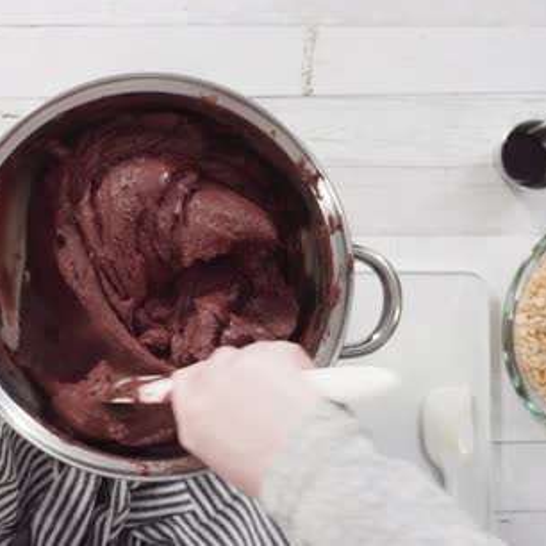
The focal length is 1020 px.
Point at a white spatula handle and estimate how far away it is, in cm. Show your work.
Location: (316, 380)
Endpoints: (140, 391), (398, 380)
Size in the image = sqrt((398 - 140)^2 + (391 - 380)^2) = 258 px
Actual size: about 14.3 cm
Distance from the camera = focal length * actual size / size in the image = 1020 * 14.3 / 258 = 56.5 cm
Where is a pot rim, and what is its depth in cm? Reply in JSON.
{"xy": [24, 134], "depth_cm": 64.5}
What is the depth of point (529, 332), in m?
0.849
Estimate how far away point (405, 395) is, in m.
0.876
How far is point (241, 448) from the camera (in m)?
0.562
